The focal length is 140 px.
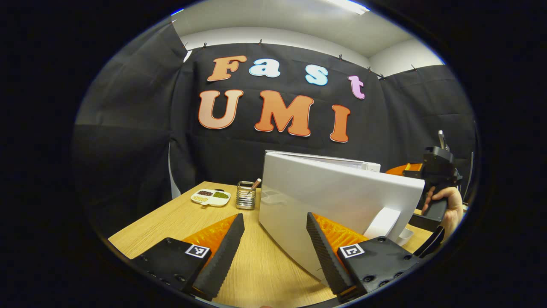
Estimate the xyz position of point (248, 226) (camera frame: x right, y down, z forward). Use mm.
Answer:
(-78, 250, 371)

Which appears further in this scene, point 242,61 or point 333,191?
point 242,61

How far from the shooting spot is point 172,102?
722 mm

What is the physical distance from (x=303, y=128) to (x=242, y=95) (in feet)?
1.603

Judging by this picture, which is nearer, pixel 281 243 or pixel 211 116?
pixel 281 243

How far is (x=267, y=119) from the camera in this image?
33.65 inches

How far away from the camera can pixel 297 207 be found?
9.31 inches

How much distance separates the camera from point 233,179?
2.899 ft

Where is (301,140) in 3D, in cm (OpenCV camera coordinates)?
(19.3, -12.2, 90.0)

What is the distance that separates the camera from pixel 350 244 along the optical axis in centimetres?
7.2

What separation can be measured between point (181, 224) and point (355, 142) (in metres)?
1.185

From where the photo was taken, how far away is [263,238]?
0.317m

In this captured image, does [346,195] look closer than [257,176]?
Yes

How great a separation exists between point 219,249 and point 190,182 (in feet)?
3.218

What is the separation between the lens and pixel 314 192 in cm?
20.3

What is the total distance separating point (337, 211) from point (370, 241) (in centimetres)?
9.6

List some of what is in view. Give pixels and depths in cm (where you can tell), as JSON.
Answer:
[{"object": "white microwave door", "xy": [337, 196], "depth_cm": 16.2}, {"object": "wire holder", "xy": [246, 196]}, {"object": "divided dish", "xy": [210, 198], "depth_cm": 50.0}, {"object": "wooden bench", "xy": [260, 273]}]

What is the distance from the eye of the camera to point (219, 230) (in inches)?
4.00
